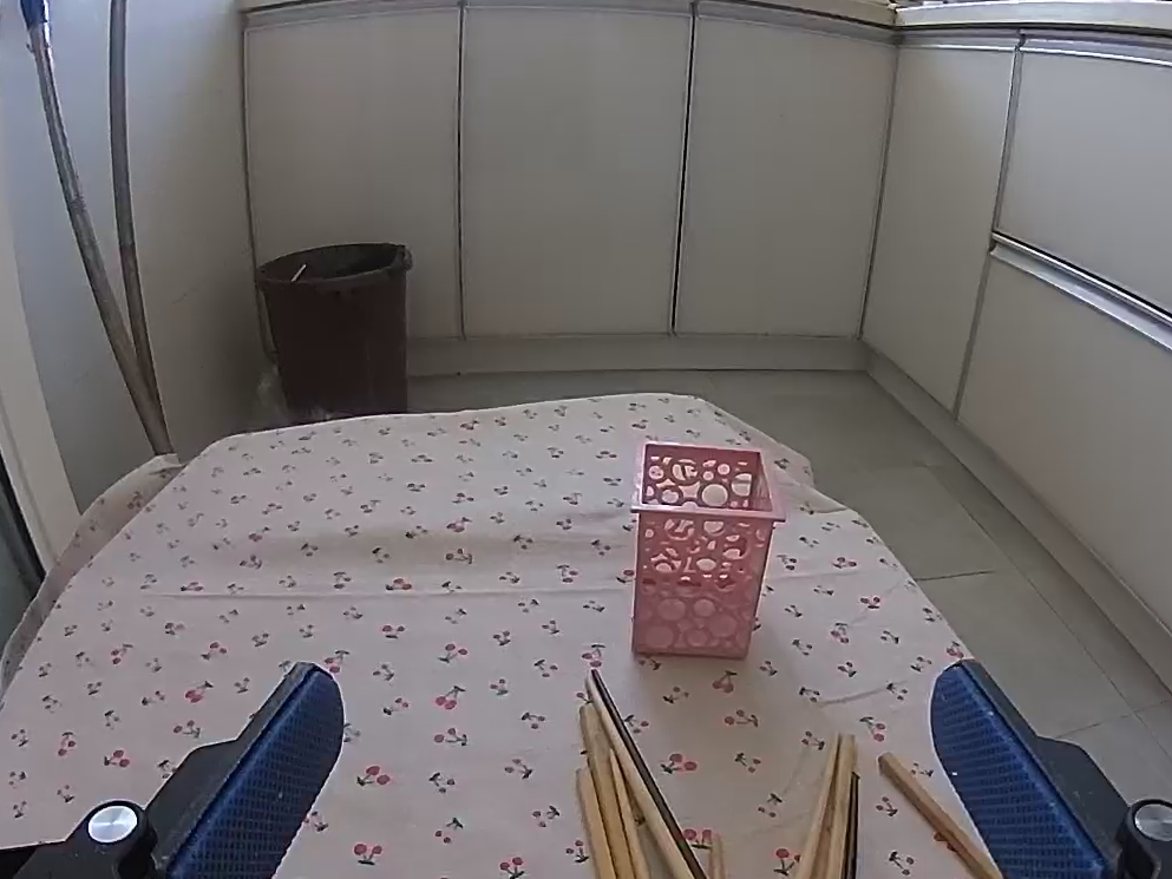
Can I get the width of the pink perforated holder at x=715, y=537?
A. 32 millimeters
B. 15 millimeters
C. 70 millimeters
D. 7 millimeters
C
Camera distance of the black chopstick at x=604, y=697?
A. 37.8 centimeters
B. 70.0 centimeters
A
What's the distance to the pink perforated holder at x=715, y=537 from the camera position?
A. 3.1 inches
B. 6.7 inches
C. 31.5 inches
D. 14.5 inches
D
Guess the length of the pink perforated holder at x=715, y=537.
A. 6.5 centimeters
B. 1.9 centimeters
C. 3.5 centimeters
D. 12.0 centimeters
D
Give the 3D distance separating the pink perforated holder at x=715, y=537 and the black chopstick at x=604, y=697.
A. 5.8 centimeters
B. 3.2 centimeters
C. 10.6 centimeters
C
